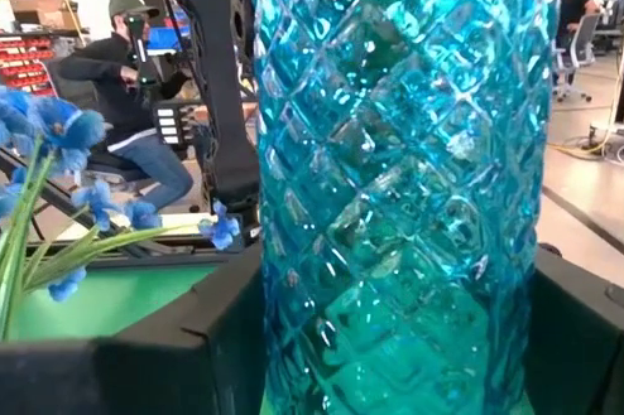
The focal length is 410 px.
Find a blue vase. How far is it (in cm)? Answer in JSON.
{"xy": [406, 57], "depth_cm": 6.3}
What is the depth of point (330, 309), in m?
0.071
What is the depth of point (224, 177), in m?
0.509
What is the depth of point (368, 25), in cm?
6.3
